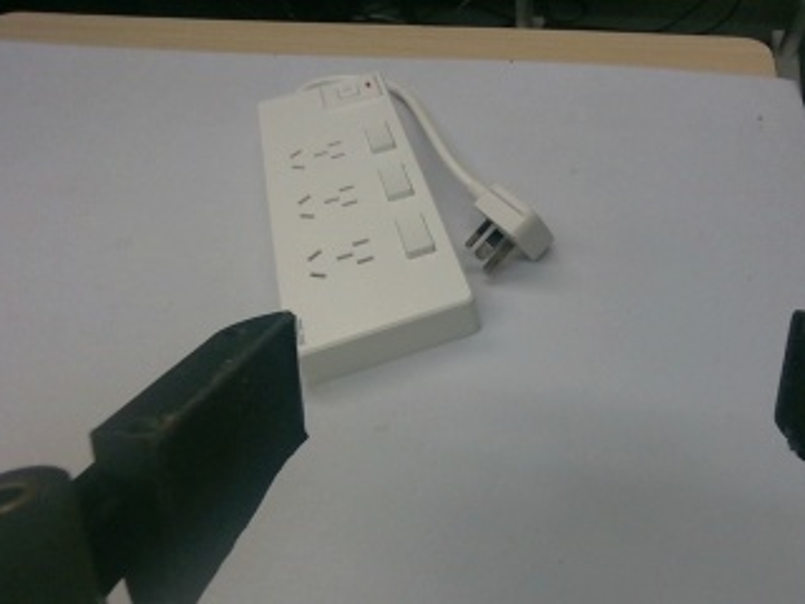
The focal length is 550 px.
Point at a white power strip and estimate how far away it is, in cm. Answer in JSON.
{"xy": [376, 288], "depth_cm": 25.1}
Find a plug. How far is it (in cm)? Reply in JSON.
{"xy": [511, 230], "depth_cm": 25.9}
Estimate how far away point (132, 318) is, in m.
0.283
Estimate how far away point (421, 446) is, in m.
0.227
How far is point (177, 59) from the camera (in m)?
0.466
